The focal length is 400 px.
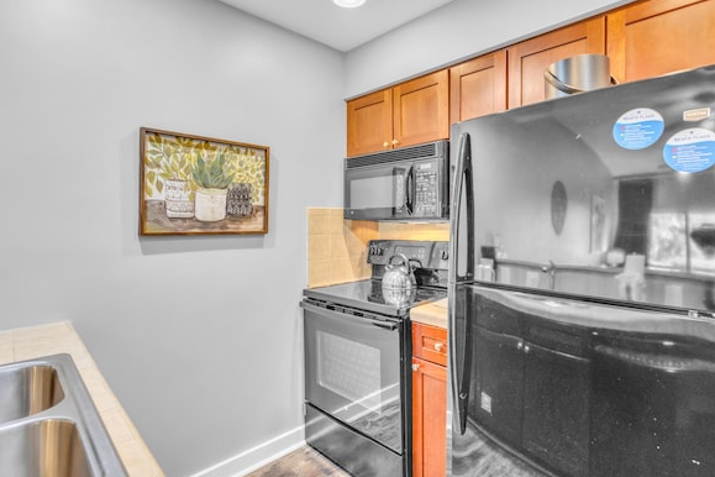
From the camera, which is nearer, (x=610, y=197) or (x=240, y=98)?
(x=610, y=197)

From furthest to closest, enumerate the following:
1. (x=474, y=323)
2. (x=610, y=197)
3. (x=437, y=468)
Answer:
(x=437, y=468)
(x=474, y=323)
(x=610, y=197)

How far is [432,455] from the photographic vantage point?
1.77 metres

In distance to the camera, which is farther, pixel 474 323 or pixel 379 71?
pixel 379 71

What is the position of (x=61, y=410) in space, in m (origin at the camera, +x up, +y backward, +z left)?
(-0.37, -0.84, 0.63)

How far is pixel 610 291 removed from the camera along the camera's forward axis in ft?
3.42

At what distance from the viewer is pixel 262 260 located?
221 centimetres

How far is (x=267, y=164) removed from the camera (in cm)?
219

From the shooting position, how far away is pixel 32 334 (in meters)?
1.45

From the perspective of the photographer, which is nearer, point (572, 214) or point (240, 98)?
point (572, 214)

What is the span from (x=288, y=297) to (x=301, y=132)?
98 cm

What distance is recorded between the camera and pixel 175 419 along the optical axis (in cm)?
191

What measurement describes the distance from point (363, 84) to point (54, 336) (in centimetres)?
201

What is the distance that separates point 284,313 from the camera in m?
2.33

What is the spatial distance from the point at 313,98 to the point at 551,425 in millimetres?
2078

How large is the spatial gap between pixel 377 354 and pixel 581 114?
4.41 ft

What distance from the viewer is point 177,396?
1.91m

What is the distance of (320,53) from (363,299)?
1.53 meters

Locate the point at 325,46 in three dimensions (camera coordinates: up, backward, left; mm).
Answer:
(1188, -2497, 198)

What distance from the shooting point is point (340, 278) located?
103 inches

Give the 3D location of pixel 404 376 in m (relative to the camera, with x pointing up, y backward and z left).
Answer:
(-0.64, -1.84, -0.22)

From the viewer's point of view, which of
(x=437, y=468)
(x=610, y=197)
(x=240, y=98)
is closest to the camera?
(x=610, y=197)

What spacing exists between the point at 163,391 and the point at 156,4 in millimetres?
1769
